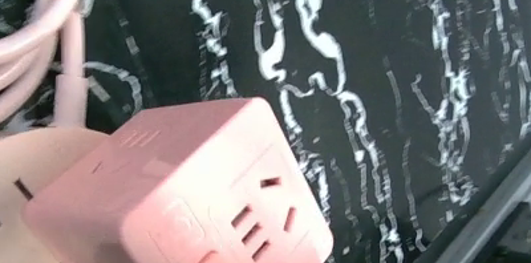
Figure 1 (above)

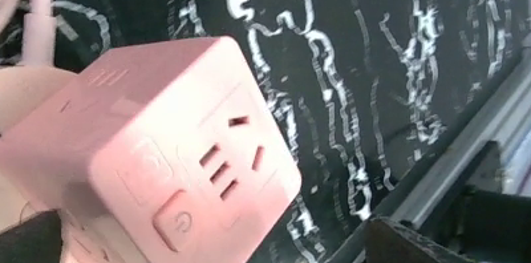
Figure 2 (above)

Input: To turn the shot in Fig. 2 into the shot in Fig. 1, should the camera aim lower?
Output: No.
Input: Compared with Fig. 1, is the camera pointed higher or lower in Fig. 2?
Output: Lower.
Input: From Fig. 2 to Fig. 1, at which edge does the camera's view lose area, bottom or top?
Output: Bottom.
